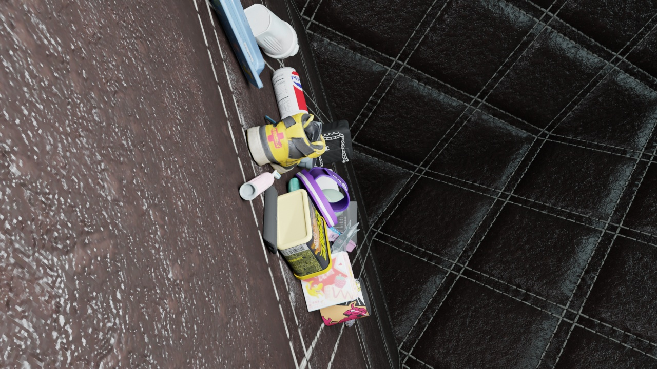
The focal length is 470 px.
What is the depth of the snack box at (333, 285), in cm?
91.7
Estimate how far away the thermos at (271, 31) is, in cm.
113.3
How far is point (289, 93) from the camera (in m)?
1.166
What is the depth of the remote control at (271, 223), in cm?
78.9
